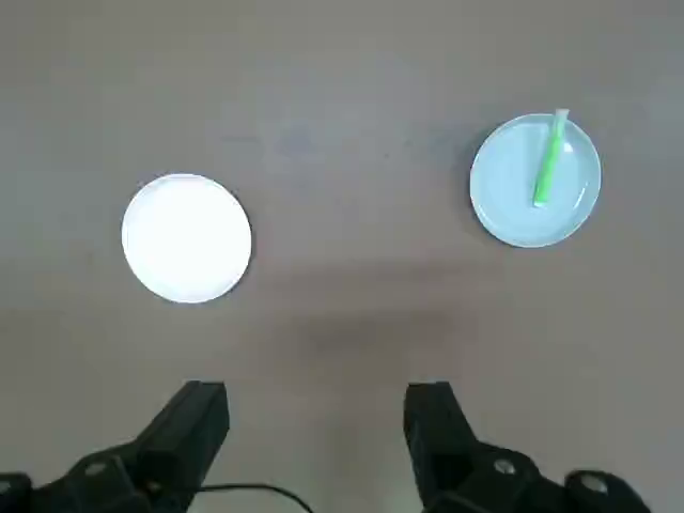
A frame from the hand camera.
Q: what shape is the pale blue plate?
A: round
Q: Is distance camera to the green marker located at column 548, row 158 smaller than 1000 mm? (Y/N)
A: Y
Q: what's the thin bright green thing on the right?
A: it looks like a green marker.
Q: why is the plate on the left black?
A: it's not black, it's white
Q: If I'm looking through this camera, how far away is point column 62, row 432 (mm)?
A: 639 mm
